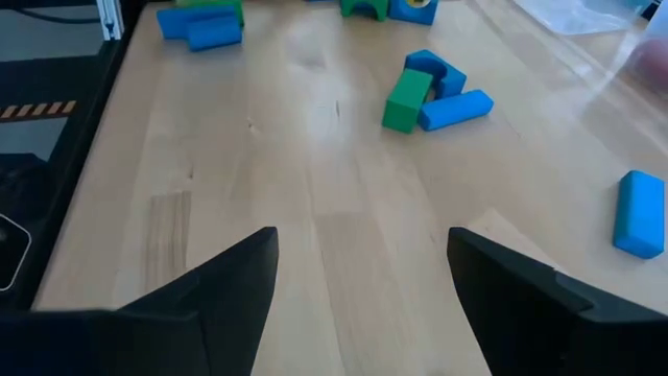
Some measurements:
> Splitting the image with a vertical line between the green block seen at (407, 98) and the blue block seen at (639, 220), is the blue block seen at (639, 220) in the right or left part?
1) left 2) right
2
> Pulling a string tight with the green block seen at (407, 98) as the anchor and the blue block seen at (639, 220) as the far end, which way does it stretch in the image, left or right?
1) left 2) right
2
